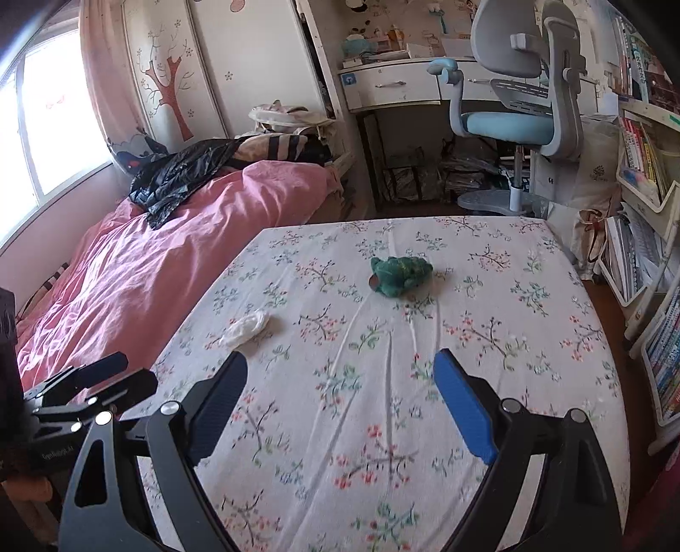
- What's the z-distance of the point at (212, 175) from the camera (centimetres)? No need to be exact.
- 66 centimetres
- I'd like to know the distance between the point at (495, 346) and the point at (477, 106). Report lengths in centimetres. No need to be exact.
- 114 centimetres
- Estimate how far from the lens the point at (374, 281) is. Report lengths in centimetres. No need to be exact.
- 28 centimetres
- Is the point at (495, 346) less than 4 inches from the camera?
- no
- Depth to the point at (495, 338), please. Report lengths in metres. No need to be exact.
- 0.20 metres
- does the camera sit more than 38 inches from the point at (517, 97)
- no
